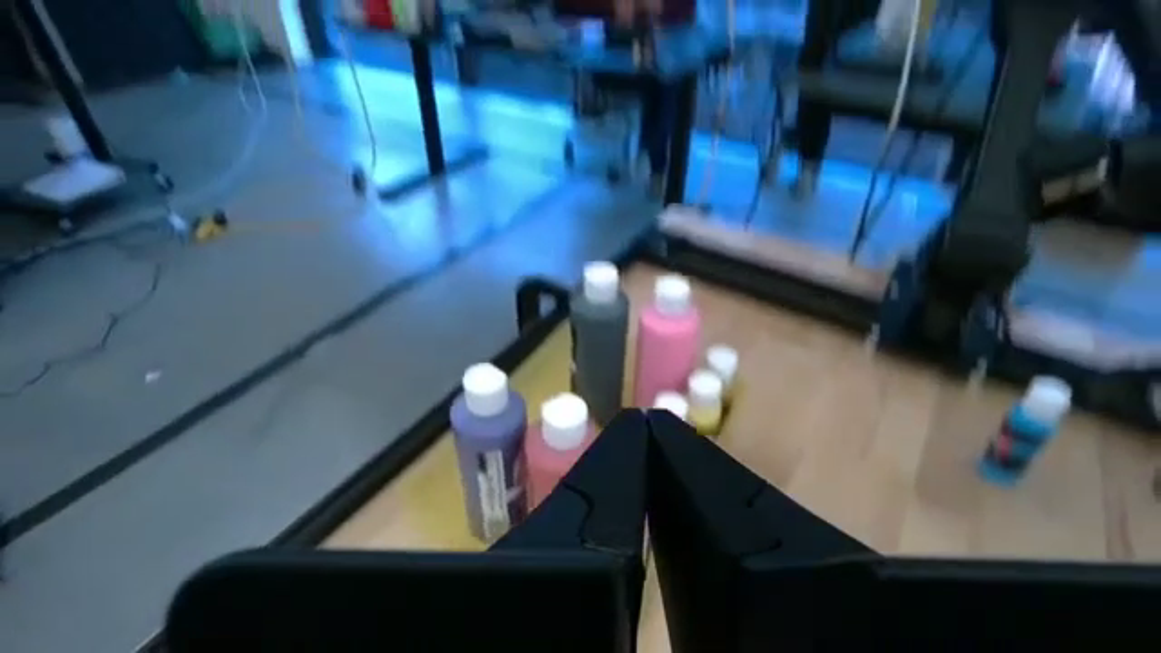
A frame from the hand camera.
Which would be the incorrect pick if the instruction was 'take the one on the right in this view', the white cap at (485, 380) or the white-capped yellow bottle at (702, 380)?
the white cap
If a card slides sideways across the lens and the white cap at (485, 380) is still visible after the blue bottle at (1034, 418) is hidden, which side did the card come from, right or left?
right
